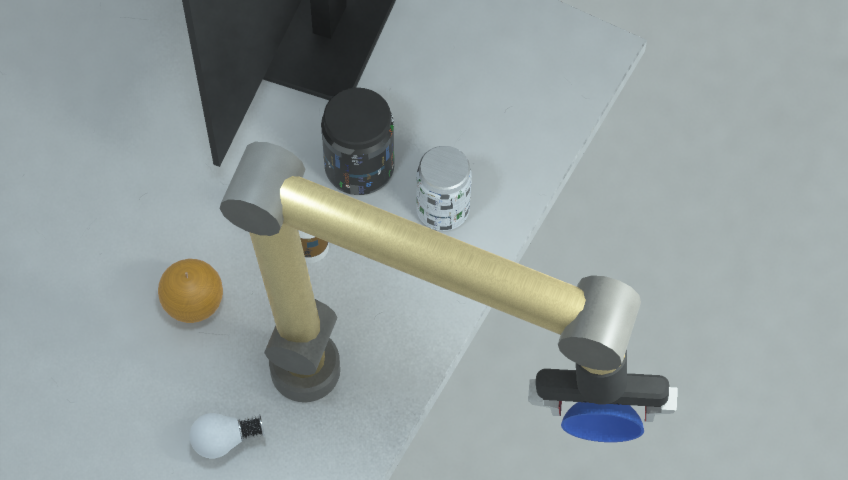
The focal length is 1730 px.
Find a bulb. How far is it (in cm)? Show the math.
Pixel: (221, 433)
Opposite edges: (190, 435), (264, 435)
Size in pixels = 264 - 190 = 74 px
Actual size ≈ 8.3 cm
Depth = focal length × actual size / size in pixels = 1730 × 8.3 / 74 = 194.0 cm
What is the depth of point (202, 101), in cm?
188.1
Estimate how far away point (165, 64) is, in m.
2.19
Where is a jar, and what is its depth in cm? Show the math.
Pixel: (358, 141)
Opposite edges: (322, 141), (393, 141)
Size in pixels = 393 - 322 = 71 px
Actual size ≈ 8.3 cm
Depth = focal length × actual size / size in pixels = 1730 × 8.3 / 71 = 202.2 cm
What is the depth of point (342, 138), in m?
2.00
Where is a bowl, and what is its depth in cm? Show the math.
Pixel: (603, 422)
Opposite edges: (562, 420), (642, 425)
Size in pixels = √((642 - 562)² + (425 - 420)²) = 80 px
Actual size ≈ 8.8 cm
Depth = focal length × actual size / size in pixels = 1730 × 8.8 / 80 = 190.3 cm
